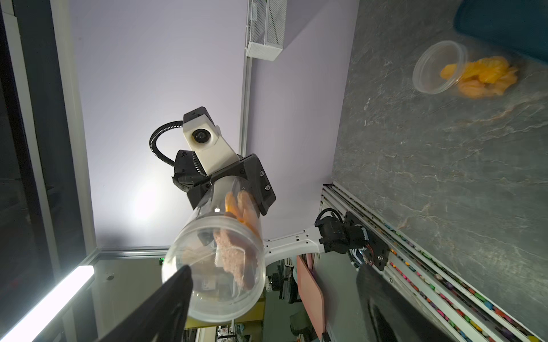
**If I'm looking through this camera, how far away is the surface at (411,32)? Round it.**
Depth: 45 cm.

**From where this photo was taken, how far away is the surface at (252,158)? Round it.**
Its depth is about 26 cm.

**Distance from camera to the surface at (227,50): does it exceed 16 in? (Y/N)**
Y

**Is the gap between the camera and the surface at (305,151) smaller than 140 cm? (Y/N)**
Y

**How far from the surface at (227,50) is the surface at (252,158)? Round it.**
Looks like 57 cm.

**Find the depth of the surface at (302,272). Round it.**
It's roughly 100 cm from the lens.

